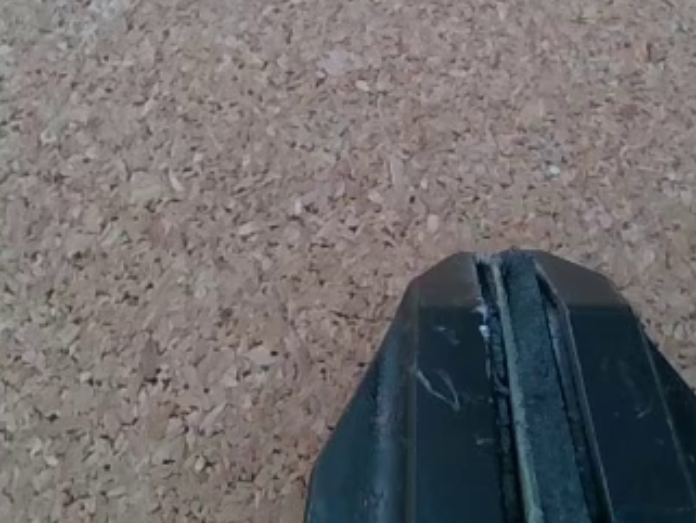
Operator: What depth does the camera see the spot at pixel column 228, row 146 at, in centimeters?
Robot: 11.8 cm
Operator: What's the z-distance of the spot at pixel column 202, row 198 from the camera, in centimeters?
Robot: 11.3 cm
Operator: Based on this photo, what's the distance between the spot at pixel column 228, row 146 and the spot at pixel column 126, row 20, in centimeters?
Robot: 2.8 cm
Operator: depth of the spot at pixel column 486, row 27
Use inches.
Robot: 5.2 in
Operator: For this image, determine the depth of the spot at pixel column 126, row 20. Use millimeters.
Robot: 129 mm
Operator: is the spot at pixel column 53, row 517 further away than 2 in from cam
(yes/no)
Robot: Yes
